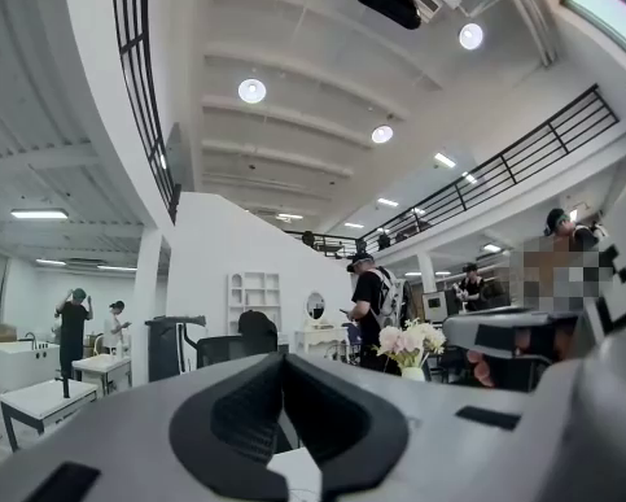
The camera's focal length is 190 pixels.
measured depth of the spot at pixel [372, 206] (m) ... 8.56
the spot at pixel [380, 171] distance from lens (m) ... 6.75
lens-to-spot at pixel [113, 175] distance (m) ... 1.27
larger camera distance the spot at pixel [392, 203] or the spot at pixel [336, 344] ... spot at pixel [392, 203]
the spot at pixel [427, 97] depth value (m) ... 4.76
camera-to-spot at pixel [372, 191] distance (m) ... 7.13
